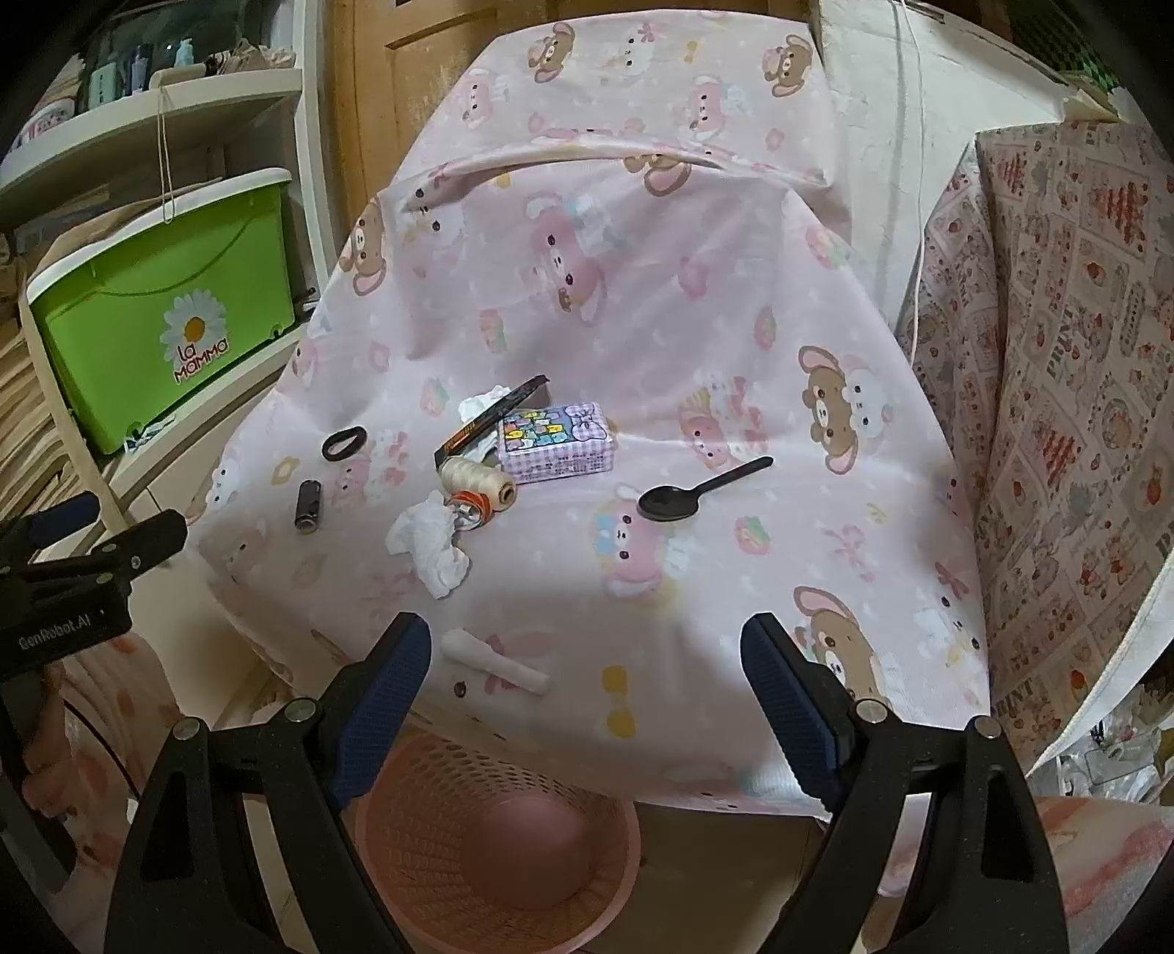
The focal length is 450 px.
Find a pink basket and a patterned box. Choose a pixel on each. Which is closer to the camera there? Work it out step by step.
Pink basket: pixel (486, 856), depth ≈ 42.0 cm
Patterned box: pixel (552, 442), depth ≈ 28.4 cm
Depths: 28.4 < 42.0
Closer: patterned box
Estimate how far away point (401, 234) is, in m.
0.276
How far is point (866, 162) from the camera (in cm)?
28.8
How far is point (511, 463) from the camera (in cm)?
28.2
